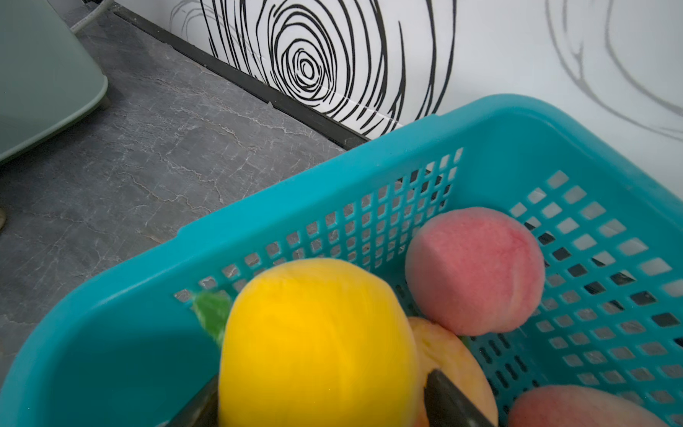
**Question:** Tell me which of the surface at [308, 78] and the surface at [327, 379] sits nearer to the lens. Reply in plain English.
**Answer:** It looks like the surface at [327, 379] is nearer.

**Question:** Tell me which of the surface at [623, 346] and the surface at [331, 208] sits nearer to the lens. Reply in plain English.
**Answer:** It looks like the surface at [331, 208] is nearer.

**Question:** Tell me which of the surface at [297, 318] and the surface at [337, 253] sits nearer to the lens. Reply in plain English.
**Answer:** It looks like the surface at [297, 318] is nearer.

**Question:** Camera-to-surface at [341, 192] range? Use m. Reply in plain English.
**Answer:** Close to 0.119 metres.

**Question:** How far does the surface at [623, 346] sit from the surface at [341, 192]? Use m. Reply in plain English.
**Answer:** Looks like 0.175 metres.

